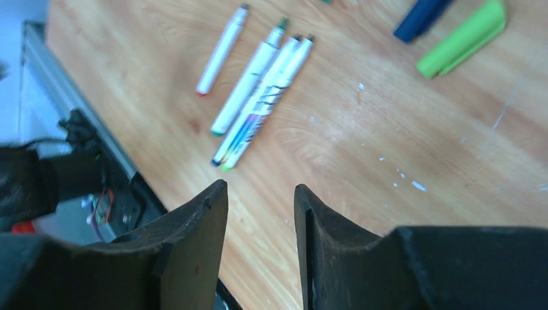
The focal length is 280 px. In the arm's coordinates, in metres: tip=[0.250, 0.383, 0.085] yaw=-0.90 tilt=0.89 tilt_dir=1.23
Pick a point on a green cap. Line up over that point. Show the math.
Green cap: at (476, 31)
Where the gripper would land: (314, 166)
Gap right in the image: about 0.090 m
Gap up in the image: about 0.077 m
Image right, in the arm's axes = (cos(yaw), sin(yaw)) = (cos(-0.90), sin(-0.90)) = (0.622, -0.783)
Image up, in the arm's axes = (-sin(yaw), cos(yaw)) = (0.783, 0.622)
Move = gap right * image right + gap up * image up = 0.090 * (0.622, -0.783) + 0.077 * (0.783, 0.622) = (0.116, -0.023) m
New position = tip + move = (0.250, 0.383) + (0.116, -0.023) = (0.366, 0.360) m
Distance to move = sqrt(0.116^2 + (-0.023)^2) = 0.118 m
Lined up before the move (within 0.02 m)? 0.118 >= 0.02, so no
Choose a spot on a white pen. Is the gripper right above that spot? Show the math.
White pen: at (265, 53)
Where the gripper would land: (314, 166)
Gap right in the image: about -0.034 m
Gap up in the image: about 0.081 m
Image right, in the arm's axes = (cos(yaw), sin(yaw)) = (cos(-0.90), sin(-0.90)) = (0.622, -0.783)
Image up, in the arm's axes = (-sin(yaw), cos(yaw)) = (0.783, 0.622)
Move = gap right * image right + gap up * image up = -0.034 * (0.622, -0.783) + 0.081 * (0.783, 0.622) = (0.042, 0.077) m
New position = tip + move = (0.250, 0.383) + (0.042, 0.077) = (0.292, 0.460) m
Distance to move = sqrt(0.042^2 + 0.077^2) = 0.088 m
Lined up (within 0.02 m)? 0.088 >= 0.02, so no
